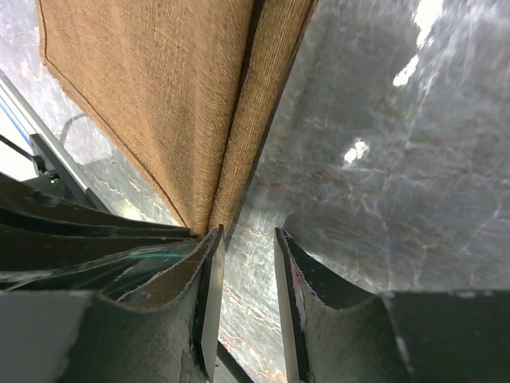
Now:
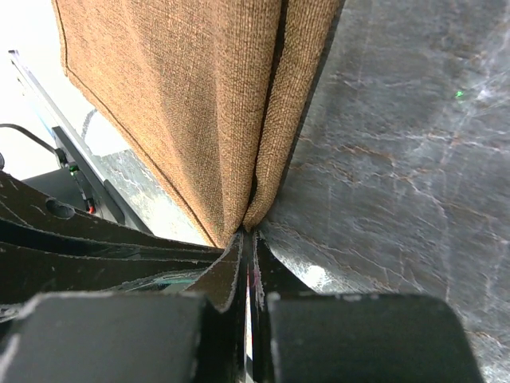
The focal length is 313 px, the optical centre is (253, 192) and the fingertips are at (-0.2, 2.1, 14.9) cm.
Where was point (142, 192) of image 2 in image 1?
[128, 201]
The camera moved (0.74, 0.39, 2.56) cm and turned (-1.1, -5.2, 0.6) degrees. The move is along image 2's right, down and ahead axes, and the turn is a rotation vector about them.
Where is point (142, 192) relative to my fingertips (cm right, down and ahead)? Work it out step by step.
In image 1: (128, 201)
Lens distortion: small
Corrected for the turn = (128, 201) rotated by (1.1, 5.2, -0.6) degrees = (160, 196)
Parallax in x = 160 − 142 = 18 px
Pixels from centre = 160 − 253 = -93 px
Depth = (focal length × move right − pixels from centre × move ahead) ÷ parallax = (313 × 0.74 − (-93) × 2.56) ÷ 18 = (231.62 − (-238.08)) ÷ 18 = 469.7 ÷ 18 = 26.1 cm
Right of the camera = (x − centre x) × depth ÷ focal length = (142 − 253) × 26.1 ÷ 313 = -9.3 cm
Down from the camera = (y − centre y) × depth ÷ focal length = (192 − 192) × 26.1 ÷ 313 = 0.0 cm
Offset = (right, down, depth) − fingertips = (-9.3, 0.0, 26.1) − (-0.2, 2.1, 14.9) = (-9.1, -2.1, 11.2) cm
Would closing now pinch that exact spot? no
